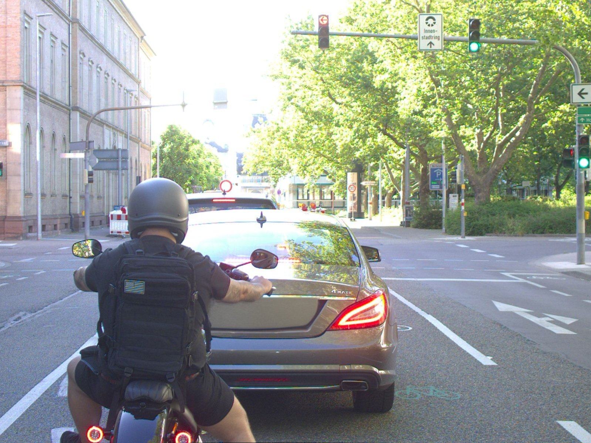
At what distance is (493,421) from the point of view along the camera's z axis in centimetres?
879

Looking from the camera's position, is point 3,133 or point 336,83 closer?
point 3,133

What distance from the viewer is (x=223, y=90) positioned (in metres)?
51.7

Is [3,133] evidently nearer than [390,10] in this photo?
Yes

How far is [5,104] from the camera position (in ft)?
158

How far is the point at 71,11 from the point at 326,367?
51.3 m

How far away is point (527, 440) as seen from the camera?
8.24 meters

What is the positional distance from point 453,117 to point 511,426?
48352 mm

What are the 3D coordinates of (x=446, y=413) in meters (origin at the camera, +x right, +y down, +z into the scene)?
(1.09, 1.39, 9.23)

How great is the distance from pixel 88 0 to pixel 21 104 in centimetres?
1392

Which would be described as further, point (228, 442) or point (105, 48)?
point (105, 48)

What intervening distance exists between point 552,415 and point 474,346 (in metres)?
4.14

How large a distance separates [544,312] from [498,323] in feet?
6.71

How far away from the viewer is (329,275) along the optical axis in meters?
8.20

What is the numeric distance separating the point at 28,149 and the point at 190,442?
146 ft

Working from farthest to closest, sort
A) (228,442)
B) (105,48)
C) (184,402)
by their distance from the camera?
(105,48), (228,442), (184,402)

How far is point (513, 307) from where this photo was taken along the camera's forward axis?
18658 millimetres

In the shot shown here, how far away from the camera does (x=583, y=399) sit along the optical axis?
32.6 feet

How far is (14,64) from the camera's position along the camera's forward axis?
48.1 meters

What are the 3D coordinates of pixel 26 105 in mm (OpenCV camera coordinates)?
(-10244, -4408, 48050)

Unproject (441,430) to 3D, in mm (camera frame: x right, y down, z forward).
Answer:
(980, 1395, 8517)

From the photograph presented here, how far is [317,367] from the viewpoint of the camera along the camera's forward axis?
7862 mm

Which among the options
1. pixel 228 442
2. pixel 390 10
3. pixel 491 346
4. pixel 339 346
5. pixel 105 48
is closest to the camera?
pixel 228 442
